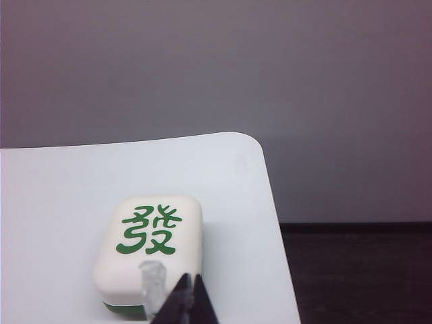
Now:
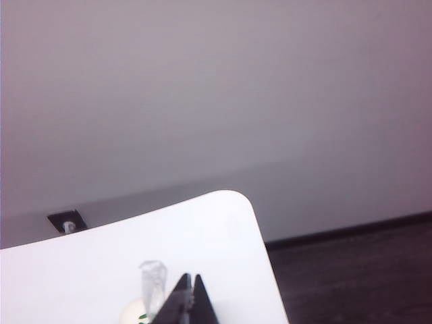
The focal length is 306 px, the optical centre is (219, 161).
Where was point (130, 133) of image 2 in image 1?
[145, 77]
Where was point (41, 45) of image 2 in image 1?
out of view
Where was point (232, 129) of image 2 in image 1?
[249, 92]
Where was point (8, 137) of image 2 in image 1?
[22, 56]
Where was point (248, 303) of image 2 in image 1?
[244, 230]
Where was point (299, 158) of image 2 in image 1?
[311, 137]
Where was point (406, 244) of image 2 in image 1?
[401, 250]
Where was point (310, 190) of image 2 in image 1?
[315, 174]
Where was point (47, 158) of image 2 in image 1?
[57, 88]
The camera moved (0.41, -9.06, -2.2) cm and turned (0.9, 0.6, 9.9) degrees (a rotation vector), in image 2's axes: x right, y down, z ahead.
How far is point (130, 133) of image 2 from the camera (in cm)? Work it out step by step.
Same point in image 1: (145, 77)
Lens distortion: small
Corrected for the turn = (145, 77) rotated by (-0.9, -0.6, -9.9) degrees = (129, 96)
Shift in y = 96 - 133 = -37 px
Pixels from centre = 96 - 161 = -65 px
Depth = (focal length * move down - pixels from centre * move ahead) / shift = (306 * (-9.06) - (-65) * (-2.2)) / (-37) = (-2772.36 - 143) / (-37) = -2915.36 / (-37) = 78.8 cm
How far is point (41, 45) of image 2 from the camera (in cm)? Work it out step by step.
Same point in image 1: out of view, so can't triangulate
Depth: about 61.1 cm
